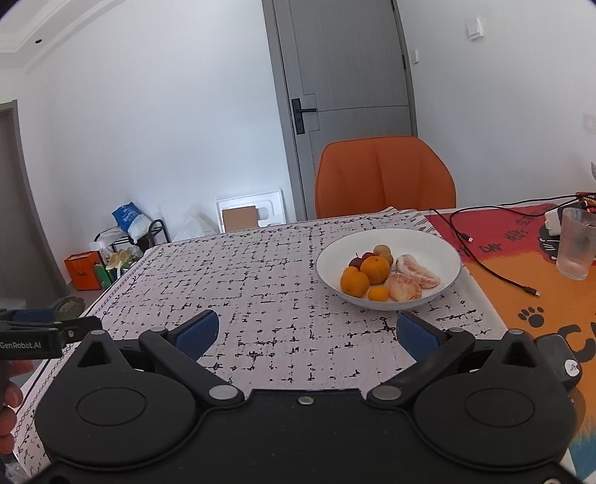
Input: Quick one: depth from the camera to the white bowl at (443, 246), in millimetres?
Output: Roughly 385 millimetres
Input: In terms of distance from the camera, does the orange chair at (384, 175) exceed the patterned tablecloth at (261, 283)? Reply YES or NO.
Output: YES
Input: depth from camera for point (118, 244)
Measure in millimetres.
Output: Roughly 1848 millimetres
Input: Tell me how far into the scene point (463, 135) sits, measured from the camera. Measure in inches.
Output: Roughly 43.1 inches
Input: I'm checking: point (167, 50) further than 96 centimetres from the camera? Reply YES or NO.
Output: YES
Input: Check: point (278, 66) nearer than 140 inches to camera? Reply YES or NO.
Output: YES
